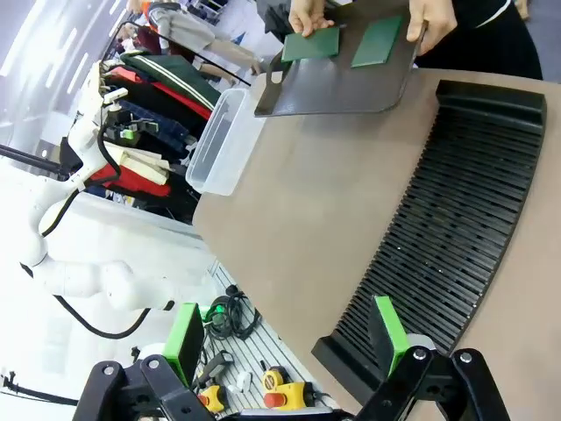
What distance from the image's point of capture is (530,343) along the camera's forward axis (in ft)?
0.871

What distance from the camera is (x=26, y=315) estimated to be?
1.632 meters

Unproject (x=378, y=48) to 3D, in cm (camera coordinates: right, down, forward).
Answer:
(16.0, -27.9, 45.7)

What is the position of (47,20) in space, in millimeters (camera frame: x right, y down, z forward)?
(-2783, -2344, 2470)

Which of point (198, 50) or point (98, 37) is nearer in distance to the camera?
point (198, 50)

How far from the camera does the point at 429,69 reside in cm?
50.4

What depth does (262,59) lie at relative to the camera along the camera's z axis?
3.014 metres

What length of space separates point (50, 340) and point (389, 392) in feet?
8.470

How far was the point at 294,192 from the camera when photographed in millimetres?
711

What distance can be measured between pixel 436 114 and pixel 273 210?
43.2 cm

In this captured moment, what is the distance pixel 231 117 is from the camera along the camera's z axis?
3.397ft

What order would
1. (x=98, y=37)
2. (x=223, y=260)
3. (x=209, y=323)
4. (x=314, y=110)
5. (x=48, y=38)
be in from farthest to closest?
(x=98, y=37)
(x=48, y=38)
(x=209, y=323)
(x=223, y=260)
(x=314, y=110)

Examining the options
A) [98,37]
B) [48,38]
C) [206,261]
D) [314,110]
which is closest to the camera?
[314,110]

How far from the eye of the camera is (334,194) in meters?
0.614

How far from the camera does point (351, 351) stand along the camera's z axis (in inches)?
17.67

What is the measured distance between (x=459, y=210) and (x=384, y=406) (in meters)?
0.380

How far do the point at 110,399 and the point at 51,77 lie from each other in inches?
217.55

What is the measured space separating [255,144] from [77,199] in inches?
66.36

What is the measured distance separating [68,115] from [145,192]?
4.317m

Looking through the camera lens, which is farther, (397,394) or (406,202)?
(406,202)

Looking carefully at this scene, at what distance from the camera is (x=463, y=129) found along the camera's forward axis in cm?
41.1

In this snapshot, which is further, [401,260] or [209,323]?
[209,323]

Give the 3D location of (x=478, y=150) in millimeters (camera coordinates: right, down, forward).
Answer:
(280, -95, 384)
